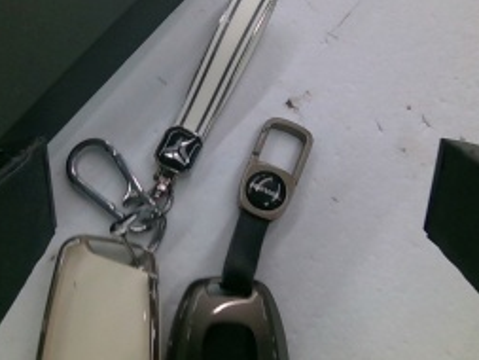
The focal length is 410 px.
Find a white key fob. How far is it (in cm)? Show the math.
Pixel: (99, 304)
Opposite edges: (50, 297), (156, 297)
Span in pixels = 156 - 50 = 106 px
True span: about 3.6 cm
Depth = focal length * true span / span in pixels = 410 * 3.6 / 106 = 13.9 cm
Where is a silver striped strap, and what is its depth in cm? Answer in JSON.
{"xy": [224, 65], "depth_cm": 17.9}
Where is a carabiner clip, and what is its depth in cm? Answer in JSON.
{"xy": [99, 177], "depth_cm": 16.9}
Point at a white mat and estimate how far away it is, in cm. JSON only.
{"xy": [462, 19], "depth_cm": 19.6}
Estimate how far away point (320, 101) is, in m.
0.18
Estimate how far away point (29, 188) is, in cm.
8.6
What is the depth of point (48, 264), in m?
0.16
